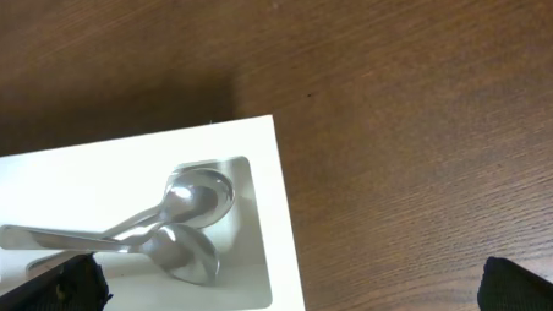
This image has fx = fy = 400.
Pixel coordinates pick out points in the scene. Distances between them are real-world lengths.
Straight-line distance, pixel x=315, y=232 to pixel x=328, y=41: 13 cm.
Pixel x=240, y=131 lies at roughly 23 cm from the camera.
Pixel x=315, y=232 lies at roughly 28 cm from the camera.
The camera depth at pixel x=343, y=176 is 28 cm.
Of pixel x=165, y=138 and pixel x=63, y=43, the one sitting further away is pixel x=63, y=43.
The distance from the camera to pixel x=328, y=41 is 27 cm.
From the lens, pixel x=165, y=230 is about 29 cm away.
